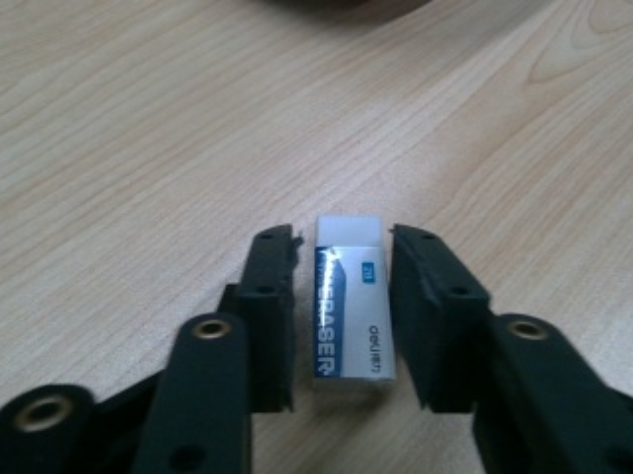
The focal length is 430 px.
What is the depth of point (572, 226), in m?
0.125
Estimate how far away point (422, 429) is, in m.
0.097
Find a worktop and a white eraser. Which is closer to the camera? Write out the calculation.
Worktop: pixel (80, 149), depth ~ 14.0 cm
White eraser: pixel (353, 297), depth ~ 9.0 cm
Compare the depths: 9.0 < 14.0
Closer: white eraser
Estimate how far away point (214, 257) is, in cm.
12.0
